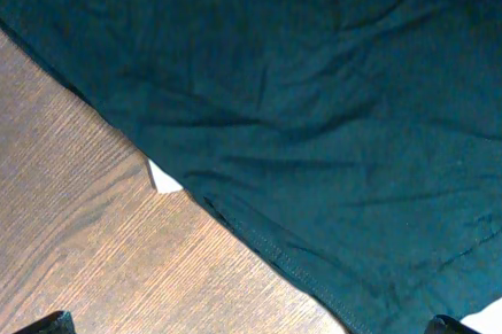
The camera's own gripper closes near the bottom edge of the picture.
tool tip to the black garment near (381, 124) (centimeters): 25.6
